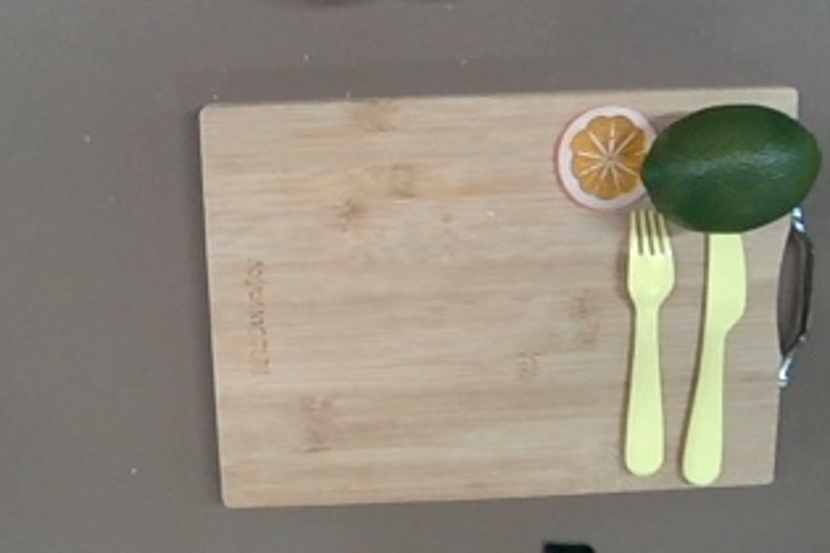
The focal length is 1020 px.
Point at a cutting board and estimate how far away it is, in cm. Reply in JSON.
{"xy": [425, 317], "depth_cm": 57.9}
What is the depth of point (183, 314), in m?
0.591
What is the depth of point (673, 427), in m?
0.592
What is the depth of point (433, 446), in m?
0.595
